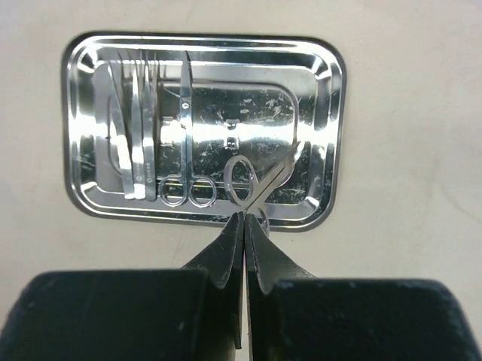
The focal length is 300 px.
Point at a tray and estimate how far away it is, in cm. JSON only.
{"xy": [261, 88], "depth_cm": 25.7}
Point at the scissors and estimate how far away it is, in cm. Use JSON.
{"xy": [186, 178], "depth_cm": 27.2}
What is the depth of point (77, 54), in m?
0.259
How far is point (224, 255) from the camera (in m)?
0.090
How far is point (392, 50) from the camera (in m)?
0.247
